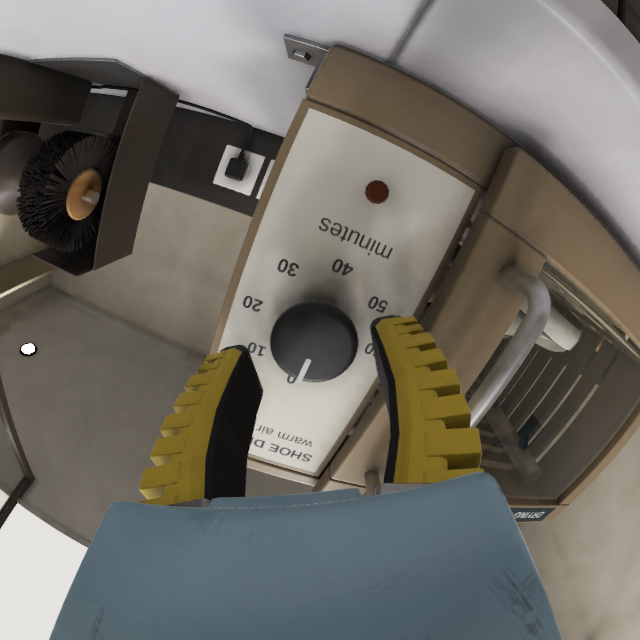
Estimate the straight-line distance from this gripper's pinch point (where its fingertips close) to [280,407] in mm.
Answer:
61

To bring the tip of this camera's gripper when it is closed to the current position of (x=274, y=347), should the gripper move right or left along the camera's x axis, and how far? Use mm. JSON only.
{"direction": "left", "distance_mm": 18}

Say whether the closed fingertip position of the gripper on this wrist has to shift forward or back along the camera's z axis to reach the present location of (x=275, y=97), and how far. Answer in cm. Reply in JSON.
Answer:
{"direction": "forward", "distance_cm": 11.1}

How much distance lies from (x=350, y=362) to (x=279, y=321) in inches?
1.53

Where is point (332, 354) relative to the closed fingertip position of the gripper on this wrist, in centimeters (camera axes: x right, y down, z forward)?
(0.9, -0.4, 0.5)

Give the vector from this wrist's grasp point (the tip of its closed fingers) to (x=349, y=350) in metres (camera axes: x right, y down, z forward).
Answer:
(0.017, -0.006, 0.004)

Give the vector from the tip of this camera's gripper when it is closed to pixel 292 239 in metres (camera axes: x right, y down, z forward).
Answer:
(-0.010, -0.059, 0.006)

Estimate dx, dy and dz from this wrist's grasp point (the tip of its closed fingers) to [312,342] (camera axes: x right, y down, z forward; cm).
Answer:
(0.0, -1.0, 0.3)

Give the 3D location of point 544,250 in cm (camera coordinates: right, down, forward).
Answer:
(11.6, -3.6, 12.9)

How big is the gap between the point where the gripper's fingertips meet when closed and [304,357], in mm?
8

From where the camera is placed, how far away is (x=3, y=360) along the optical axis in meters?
1.545

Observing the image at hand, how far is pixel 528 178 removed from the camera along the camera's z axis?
0.115 metres

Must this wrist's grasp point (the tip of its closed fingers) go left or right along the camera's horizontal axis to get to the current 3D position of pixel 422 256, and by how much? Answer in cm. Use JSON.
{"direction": "right", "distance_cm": 5.4}

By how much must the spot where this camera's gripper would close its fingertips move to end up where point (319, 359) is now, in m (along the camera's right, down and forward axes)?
(0.003, -0.001, 0.006)

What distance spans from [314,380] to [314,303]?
1.54 inches

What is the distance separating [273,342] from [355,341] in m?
0.038

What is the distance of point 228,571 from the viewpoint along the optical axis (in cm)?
3.5

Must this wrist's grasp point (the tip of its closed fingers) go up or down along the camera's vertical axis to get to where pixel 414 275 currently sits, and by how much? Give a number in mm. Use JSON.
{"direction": "up", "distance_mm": 43}

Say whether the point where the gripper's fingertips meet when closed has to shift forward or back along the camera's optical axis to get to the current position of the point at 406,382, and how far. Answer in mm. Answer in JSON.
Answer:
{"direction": "back", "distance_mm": 51}

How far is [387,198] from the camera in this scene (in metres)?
0.137
